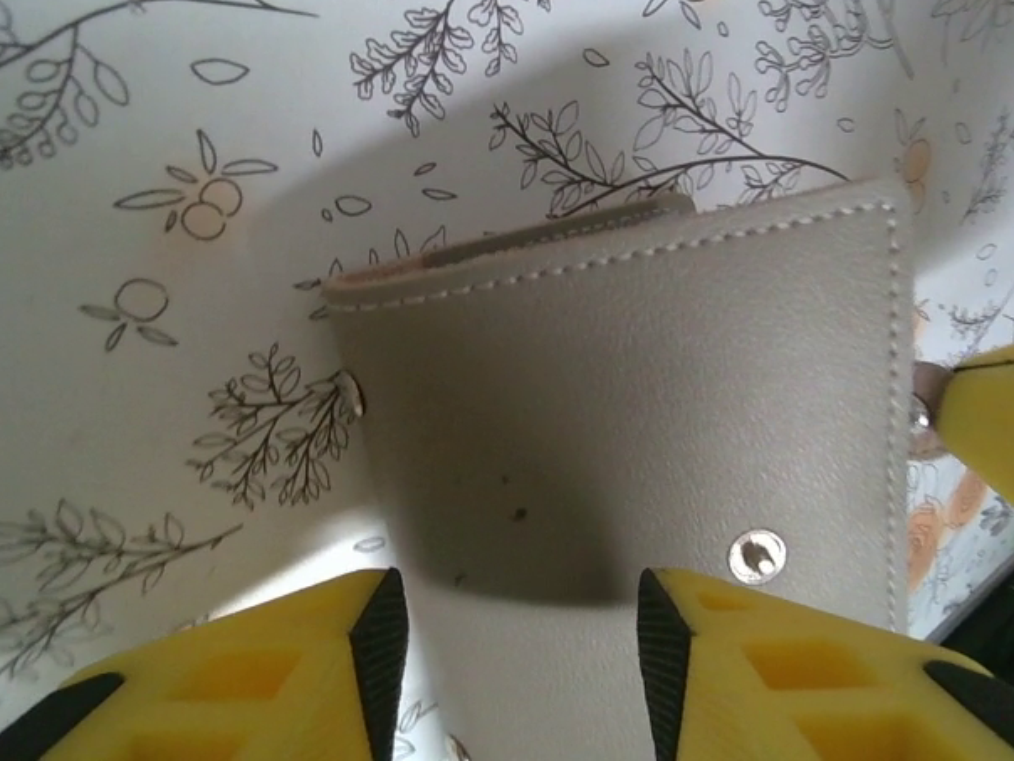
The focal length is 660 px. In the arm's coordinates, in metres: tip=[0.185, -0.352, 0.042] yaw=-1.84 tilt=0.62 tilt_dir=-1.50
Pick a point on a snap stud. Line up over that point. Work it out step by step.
Snap stud: at (756, 551)
Where the gripper would land: (503, 582)
Gap right in the image ≈ 0.033 m
Gap up in the image ≈ 0.003 m
Image right, in the arm's axes = (cos(yaw), sin(yaw)) = (cos(-1.84), sin(-1.84)) = (-0.266, -0.964)
Image up, in the arm's axes = (-sin(yaw), cos(yaw)) = (0.964, -0.266)
Move = gap right × image right + gap up × image up = 0.033 × (-0.266, -0.964) + 0.003 × (0.964, -0.266) = (-0.006, -0.033) m
Target = tip + move = (0.185, -0.352) + (-0.006, -0.033) = (0.179, -0.385) m
Length of the move = √((-0.006)² + (-0.033)²) = 0.034 m
Lined up to begin with (within 0.02 m)? 0.034 ≥ 0.02, so no
